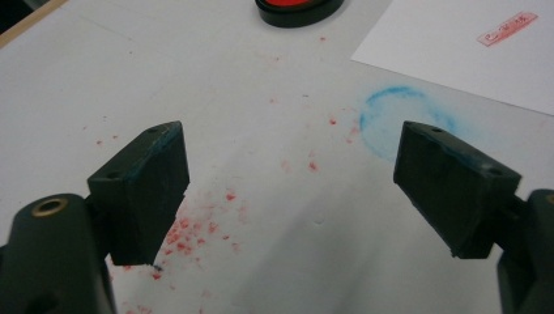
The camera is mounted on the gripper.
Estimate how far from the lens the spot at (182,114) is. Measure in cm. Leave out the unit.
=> 18.7
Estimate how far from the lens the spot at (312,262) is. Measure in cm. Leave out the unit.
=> 12.3
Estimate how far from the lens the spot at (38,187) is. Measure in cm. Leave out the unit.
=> 18.2
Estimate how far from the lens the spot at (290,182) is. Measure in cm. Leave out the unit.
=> 14.5
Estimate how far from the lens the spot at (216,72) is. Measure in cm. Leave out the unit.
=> 20.1
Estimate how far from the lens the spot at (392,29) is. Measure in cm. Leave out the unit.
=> 18.4
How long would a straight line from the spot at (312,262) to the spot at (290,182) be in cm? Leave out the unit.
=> 4.0
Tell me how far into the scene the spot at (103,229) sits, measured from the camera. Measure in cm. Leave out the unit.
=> 6.9
